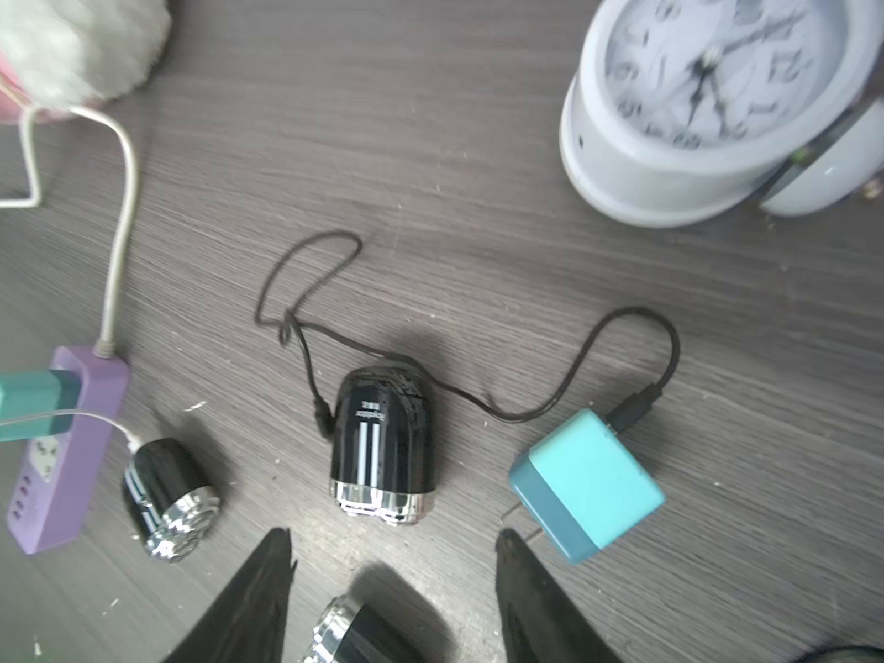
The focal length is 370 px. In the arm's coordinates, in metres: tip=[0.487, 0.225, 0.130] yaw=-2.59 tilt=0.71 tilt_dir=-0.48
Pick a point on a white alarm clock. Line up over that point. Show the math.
White alarm clock: at (696, 115)
Where the gripper would land: (491, 466)
Gap right in the image ~ 0.083 m
Gap up in the image ~ 0.122 m
Image right, in the arm's axes = (cos(yaw), sin(yaw)) = (cos(-2.59), sin(-2.59)) = (-0.852, -0.524)
Image up, in the arm's axes = (-sin(yaw), cos(yaw)) = (0.524, -0.852)
Move = gap right * image right + gap up * image up = 0.083 * (-0.852, -0.524) + 0.122 * (0.524, -0.852) = (-0.007, -0.147) m
New position = tip + move = (0.487, 0.225) + (-0.007, -0.147) = (0.480, 0.078) m
Length of the move = sqrt((-0.007)**2 + (-0.147)**2) = 0.147 m
Lined up before the move (within 0.02 m)? 0.147 >= 0.02, so no
